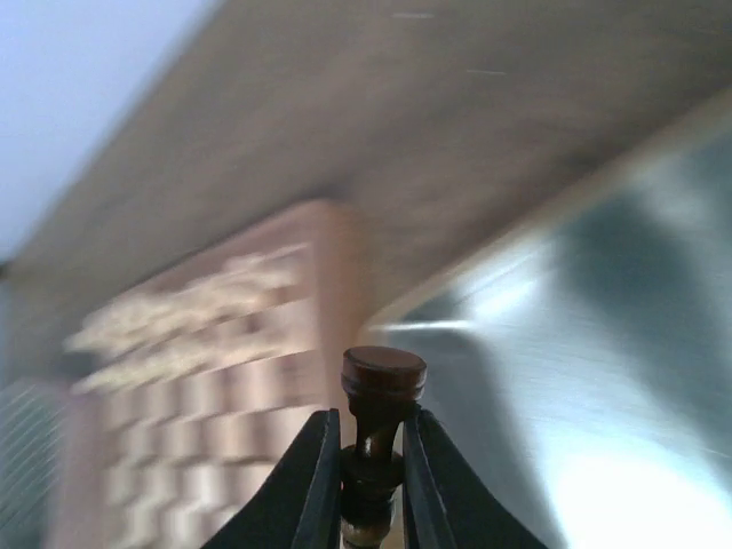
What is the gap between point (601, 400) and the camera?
0.601ft

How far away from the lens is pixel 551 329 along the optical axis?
199 millimetres

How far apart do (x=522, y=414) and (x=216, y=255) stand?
24.2 cm

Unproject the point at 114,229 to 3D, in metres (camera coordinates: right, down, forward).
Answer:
(-0.297, -0.054, 0.528)

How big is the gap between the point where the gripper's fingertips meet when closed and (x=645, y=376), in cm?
13.5

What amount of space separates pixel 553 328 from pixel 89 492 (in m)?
0.43

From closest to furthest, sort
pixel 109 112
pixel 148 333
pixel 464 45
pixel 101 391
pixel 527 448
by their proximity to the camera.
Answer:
pixel 527 448
pixel 464 45
pixel 148 333
pixel 101 391
pixel 109 112

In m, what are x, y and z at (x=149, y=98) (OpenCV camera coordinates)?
(-0.247, -0.202, 0.509)

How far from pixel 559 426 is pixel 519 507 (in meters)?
0.04

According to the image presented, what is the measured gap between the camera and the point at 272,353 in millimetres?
281

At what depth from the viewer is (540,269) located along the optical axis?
206 mm

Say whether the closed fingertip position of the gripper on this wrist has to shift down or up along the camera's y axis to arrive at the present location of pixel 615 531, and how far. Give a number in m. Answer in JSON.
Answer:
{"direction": "down", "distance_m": 0.067}

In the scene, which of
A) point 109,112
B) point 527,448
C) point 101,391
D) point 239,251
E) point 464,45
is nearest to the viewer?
point 527,448

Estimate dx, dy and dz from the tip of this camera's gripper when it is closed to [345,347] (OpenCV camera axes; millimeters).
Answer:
(-11, 5, 147)

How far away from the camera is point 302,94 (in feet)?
1.09

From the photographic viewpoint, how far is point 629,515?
0.17 m

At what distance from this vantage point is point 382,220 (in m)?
0.27

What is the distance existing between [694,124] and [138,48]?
50.8cm

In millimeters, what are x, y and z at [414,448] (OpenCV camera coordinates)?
(8, 29, 73)

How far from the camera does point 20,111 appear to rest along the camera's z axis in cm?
51.3

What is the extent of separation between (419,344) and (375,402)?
16.4cm

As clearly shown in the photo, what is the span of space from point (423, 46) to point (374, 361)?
0.24 metres

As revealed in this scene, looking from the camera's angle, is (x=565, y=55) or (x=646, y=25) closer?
(x=646, y=25)

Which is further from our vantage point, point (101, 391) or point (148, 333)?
point (101, 391)

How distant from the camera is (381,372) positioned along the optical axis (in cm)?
8.1

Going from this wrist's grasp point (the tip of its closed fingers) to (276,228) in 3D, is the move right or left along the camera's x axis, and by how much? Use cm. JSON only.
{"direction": "left", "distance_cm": 5.9}

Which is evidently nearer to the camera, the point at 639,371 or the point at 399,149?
the point at 639,371
